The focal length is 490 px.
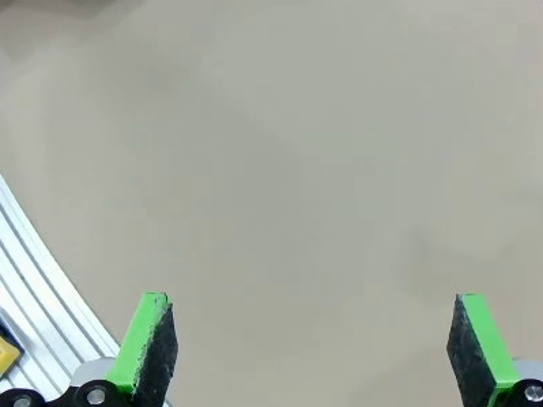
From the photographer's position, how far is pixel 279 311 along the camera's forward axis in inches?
18.14

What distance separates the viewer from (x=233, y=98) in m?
0.469

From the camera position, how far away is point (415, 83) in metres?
0.470

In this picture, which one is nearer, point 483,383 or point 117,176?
point 483,383

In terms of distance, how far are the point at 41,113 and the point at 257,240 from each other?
266mm

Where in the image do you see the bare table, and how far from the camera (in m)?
(321,120), 0.472 m

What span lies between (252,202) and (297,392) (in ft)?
0.623

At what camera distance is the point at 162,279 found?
465 mm

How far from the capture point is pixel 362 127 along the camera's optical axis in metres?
0.471

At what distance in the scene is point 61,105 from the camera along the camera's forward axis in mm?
479

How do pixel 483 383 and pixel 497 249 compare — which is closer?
pixel 483 383

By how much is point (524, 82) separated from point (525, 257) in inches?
7.50

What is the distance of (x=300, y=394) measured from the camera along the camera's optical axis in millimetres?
455

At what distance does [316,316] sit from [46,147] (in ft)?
1.055

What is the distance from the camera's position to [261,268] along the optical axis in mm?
464

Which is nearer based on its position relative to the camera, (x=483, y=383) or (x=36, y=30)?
(x=483, y=383)

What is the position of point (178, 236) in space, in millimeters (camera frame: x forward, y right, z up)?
(467, -89, -31)

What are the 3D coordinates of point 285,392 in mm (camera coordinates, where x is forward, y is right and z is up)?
(456, 10, -184)
